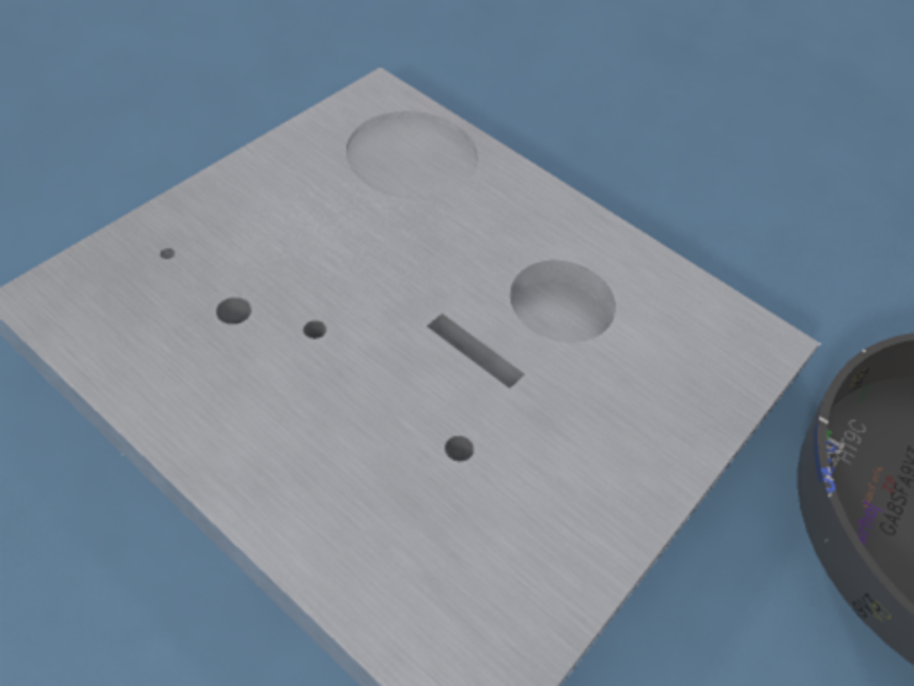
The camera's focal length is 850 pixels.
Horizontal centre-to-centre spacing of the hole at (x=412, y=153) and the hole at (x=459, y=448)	0.133 metres
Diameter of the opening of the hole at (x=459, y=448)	0.009 metres
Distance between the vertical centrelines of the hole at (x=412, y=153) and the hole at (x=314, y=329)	0.095 metres
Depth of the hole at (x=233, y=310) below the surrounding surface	0.013 metres
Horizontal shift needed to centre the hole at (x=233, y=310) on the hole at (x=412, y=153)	0.101 metres
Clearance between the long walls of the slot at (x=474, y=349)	0.008 metres
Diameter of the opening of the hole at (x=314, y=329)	0.008 metres
